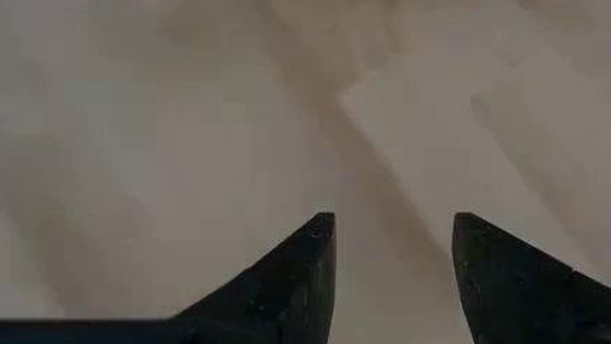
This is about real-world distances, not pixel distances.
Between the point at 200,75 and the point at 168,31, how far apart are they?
0.080 ft

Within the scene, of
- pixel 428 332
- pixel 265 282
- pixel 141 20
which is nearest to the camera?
pixel 265 282

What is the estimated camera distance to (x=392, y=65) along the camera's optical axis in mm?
195

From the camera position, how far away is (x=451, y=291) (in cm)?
18.5

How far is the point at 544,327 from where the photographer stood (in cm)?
6.3

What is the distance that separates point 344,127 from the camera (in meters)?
0.194

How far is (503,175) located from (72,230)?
0.596 feet

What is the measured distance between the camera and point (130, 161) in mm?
201

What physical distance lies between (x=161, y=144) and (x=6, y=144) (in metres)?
0.065

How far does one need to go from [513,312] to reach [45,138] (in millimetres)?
198

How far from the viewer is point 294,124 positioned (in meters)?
0.196

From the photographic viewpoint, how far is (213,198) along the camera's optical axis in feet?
0.643

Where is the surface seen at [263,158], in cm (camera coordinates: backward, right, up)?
(-19.5, -1.7, 0.6)

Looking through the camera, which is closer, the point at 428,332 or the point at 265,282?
the point at 265,282

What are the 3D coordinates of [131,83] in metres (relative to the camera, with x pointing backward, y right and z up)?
(-0.204, -0.073, 0.038)

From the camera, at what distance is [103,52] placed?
0.206 m

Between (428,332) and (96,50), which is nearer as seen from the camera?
(428,332)

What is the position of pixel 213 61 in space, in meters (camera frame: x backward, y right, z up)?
(-0.201, -0.039, 0.048)

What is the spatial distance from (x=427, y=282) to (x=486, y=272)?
0.352 ft

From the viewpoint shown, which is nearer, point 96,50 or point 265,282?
point 265,282

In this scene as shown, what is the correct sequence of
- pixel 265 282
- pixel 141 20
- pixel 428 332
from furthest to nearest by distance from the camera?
pixel 141 20 > pixel 428 332 > pixel 265 282

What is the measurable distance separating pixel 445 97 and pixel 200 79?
0.106 m

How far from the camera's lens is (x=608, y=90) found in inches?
7.35
